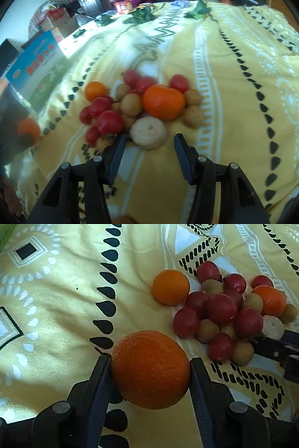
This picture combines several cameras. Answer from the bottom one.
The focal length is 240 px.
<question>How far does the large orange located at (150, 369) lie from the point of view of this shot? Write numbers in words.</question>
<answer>four inches</answer>
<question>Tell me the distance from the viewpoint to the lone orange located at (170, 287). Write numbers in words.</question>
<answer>nine inches</answer>
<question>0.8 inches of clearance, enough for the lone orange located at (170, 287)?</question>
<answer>no</answer>
